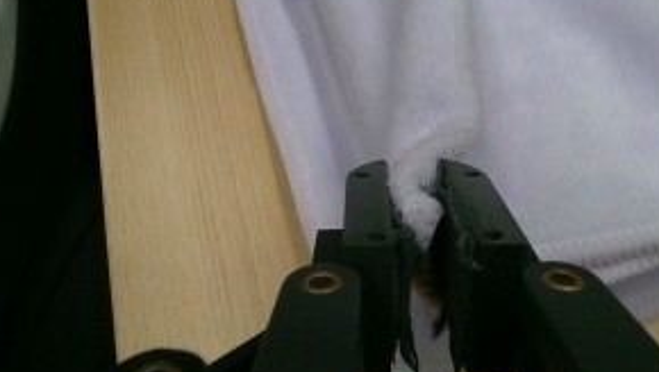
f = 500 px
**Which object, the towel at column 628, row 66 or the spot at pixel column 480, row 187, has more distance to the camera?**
The towel at column 628, row 66, I'd say.

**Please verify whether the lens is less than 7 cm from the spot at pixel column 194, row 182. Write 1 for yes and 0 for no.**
0

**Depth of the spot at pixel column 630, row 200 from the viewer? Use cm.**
Estimated at 14.4 cm.

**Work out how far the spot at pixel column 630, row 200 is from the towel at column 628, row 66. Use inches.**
Just about 2.2 in.

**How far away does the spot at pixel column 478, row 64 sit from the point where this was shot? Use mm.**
About 175 mm from the camera.

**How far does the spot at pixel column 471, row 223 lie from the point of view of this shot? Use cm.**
Approximately 8.0 cm.

